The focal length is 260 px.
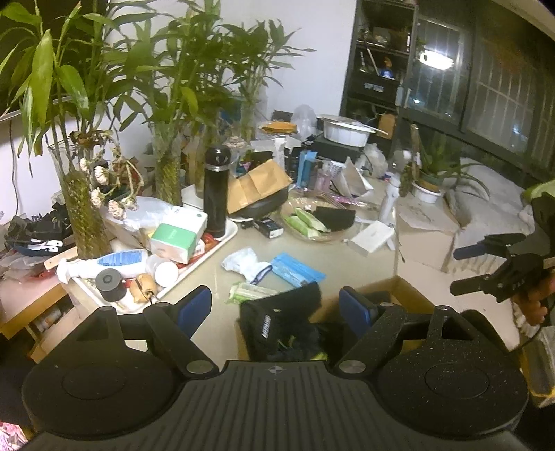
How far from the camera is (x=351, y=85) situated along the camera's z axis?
129.1 centimetres

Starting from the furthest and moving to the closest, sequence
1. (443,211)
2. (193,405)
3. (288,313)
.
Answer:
(443,211)
(288,313)
(193,405)

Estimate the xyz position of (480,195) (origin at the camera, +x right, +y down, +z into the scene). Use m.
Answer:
(1.471, -0.249, 1.409)

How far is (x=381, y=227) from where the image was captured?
0.74 meters

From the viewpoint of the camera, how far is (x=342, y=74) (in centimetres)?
128.5

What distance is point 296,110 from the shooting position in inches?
47.57

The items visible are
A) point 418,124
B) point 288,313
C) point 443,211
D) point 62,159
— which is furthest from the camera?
point 418,124

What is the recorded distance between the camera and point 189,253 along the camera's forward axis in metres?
0.50

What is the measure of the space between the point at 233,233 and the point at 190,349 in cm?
60.3

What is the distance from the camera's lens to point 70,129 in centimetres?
31.4

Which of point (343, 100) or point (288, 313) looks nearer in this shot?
point (288, 313)

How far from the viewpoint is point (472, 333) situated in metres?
0.06

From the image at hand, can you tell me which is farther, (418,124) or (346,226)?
(418,124)

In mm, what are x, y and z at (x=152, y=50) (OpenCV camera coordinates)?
(-233, -342, 359)

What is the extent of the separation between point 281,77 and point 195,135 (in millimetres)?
992

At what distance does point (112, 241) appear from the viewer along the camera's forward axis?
1.717 feet

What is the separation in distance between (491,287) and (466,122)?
2.15 meters

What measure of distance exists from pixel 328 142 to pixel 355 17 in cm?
92.4

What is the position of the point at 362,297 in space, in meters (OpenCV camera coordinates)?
(0.042, 0.032, 0.117)

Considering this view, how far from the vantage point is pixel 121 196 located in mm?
294

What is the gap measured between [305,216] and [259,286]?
0.27 meters

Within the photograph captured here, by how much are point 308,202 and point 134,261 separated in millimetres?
576

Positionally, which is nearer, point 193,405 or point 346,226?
point 193,405
